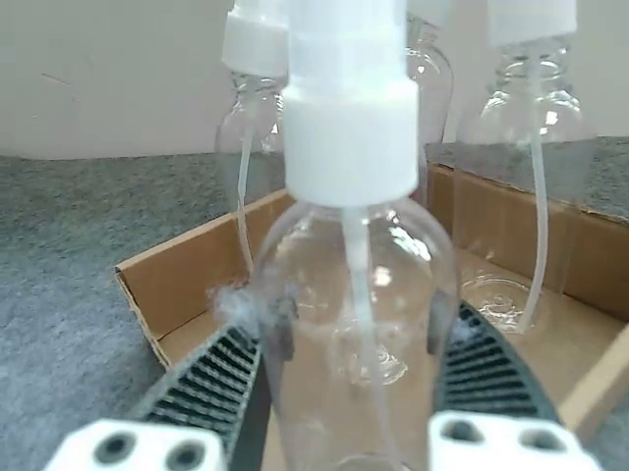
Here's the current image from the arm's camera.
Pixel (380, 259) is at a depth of 7.8 centimetres.
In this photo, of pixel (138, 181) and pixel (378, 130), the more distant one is pixel (138, 181).
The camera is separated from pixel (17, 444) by 16.6 centimetres.
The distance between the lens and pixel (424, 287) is 8.2 centimetres.
